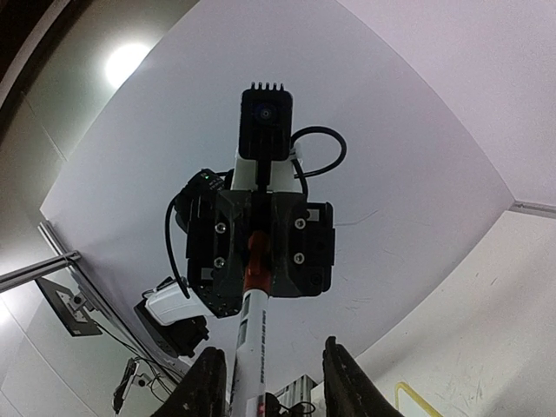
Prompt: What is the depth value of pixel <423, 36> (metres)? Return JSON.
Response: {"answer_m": 0.491}

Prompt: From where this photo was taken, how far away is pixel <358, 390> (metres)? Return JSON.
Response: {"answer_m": 0.063}

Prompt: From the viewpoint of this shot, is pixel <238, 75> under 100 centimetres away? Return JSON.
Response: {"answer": true}

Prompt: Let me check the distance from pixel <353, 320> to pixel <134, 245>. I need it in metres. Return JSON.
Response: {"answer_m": 0.597}

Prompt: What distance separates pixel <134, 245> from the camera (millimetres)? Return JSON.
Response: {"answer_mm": 730}

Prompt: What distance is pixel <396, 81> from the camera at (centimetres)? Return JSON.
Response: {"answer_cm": 63.8}

